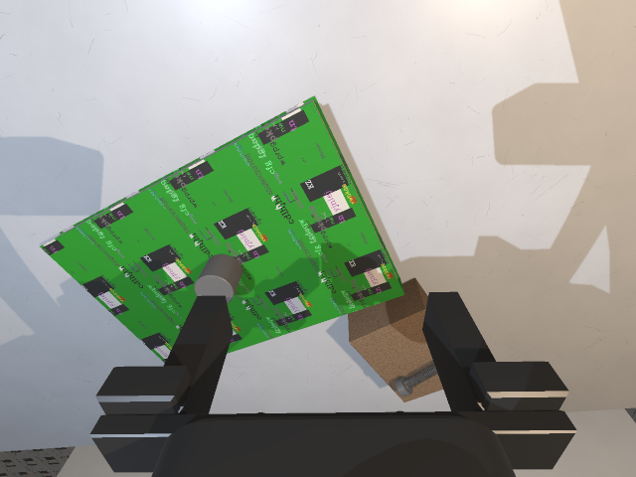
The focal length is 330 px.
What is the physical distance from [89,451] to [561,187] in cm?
95.8

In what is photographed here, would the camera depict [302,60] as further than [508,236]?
No

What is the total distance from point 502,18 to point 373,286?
18.8cm

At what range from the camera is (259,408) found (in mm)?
394

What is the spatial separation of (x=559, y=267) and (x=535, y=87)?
0.489 ft

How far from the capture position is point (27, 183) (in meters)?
0.254

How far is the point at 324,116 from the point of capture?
21.8 cm

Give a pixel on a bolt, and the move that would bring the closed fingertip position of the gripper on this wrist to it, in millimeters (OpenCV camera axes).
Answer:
[414, 380], offset (77, 88, 141)

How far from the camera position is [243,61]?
204 mm

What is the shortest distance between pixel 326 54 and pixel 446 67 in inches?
2.87

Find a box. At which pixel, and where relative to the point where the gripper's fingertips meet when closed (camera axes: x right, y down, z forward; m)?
(396, 339), offset (0.059, 0.051, 0.131)

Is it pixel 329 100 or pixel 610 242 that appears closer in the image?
pixel 329 100

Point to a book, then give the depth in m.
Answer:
[245, 217], 0.235 m

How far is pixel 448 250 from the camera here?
26.9cm

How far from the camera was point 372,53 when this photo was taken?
199mm

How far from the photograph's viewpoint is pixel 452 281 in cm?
28.4

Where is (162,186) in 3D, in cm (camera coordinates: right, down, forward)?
(-10.5, -3.5, 22.6)

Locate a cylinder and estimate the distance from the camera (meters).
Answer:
(219, 277), 0.230 meters

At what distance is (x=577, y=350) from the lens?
320 mm

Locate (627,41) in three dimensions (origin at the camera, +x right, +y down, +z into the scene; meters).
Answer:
(0.177, -0.113, 0.190)
